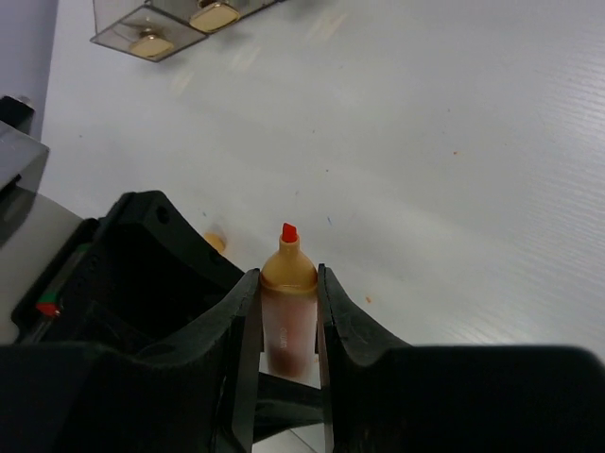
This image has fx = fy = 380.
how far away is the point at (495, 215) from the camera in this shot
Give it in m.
~0.222 m.
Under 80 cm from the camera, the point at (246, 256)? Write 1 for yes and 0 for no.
1
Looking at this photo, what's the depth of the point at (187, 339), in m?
~0.080 m.
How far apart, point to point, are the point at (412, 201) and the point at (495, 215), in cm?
~5.1 cm.
